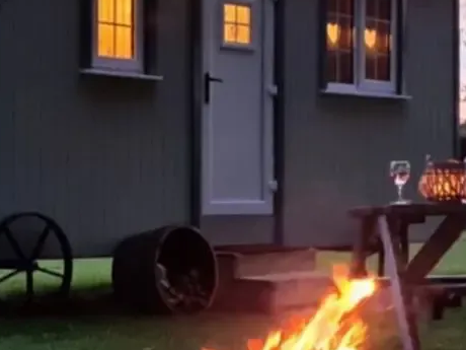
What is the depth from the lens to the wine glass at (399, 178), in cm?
590.2
